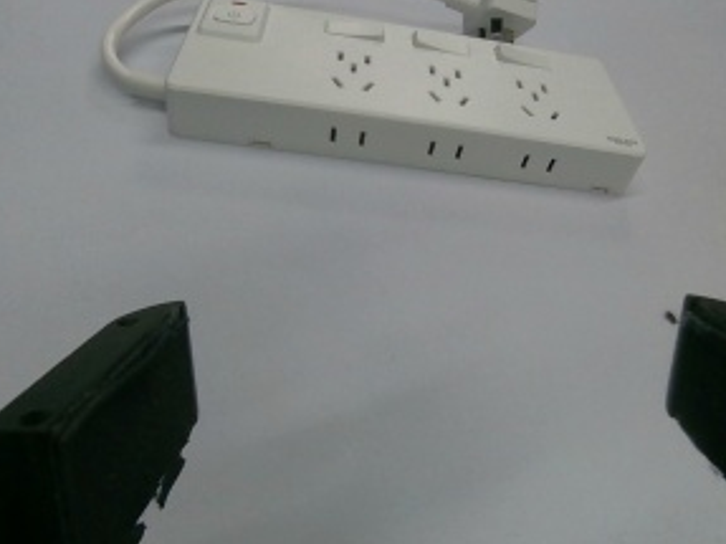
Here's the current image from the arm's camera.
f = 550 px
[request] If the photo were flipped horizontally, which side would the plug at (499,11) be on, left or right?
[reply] left
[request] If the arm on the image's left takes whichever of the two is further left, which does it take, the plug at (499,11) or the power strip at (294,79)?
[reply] the power strip
